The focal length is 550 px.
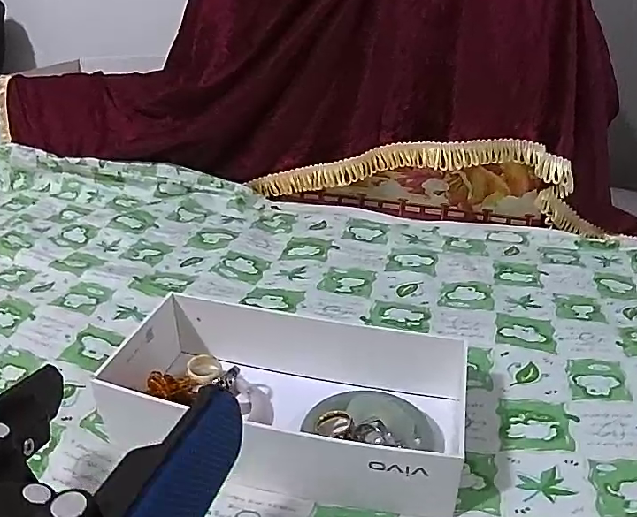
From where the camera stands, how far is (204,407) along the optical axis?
0.102 meters

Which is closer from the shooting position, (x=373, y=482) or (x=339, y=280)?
(x=373, y=482)

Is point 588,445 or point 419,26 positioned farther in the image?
point 419,26

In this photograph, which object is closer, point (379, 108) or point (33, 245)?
point (33, 245)

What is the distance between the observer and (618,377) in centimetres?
31.3

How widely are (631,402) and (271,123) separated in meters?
0.430

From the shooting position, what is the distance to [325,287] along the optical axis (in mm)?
423

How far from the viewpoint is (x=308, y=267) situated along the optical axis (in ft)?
1.487

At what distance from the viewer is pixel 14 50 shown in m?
0.997

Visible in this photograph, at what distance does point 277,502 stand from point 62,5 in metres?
1.052

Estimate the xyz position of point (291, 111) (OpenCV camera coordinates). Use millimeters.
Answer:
(-32, -149, 549)

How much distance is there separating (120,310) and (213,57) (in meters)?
0.284

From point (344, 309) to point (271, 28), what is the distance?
0.302m

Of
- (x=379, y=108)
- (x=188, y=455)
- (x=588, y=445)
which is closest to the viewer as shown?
(x=188, y=455)

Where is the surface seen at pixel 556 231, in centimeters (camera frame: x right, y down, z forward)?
(24.3, -2.7, 52.0)

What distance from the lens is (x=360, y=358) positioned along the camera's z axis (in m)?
0.312

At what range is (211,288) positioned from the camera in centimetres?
41.7

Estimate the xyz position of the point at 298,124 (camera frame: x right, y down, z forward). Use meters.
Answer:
(-0.024, -0.138, 0.557)

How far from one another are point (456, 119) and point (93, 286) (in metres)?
0.363

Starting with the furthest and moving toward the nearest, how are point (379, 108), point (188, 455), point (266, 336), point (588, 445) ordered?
point (379, 108) → point (266, 336) → point (588, 445) → point (188, 455)

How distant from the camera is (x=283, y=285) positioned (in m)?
0.426

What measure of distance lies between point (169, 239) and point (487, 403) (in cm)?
32.3

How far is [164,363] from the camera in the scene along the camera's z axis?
1.068ft
